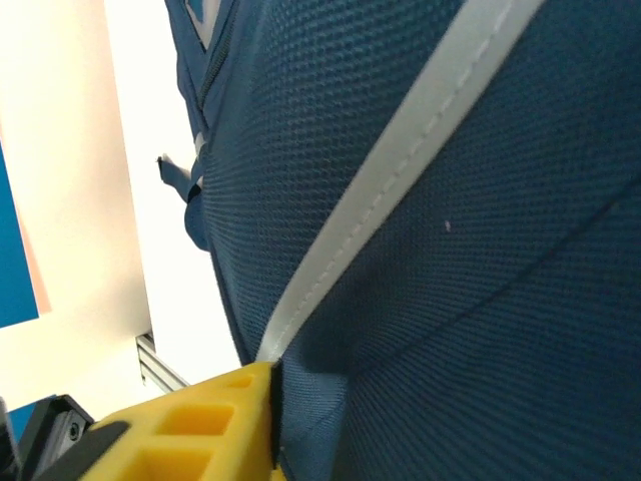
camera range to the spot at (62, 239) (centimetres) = 56.5
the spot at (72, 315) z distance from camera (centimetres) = 58.9
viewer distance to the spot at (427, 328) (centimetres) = 7.3
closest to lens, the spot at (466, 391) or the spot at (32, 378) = spot at (466, 391)
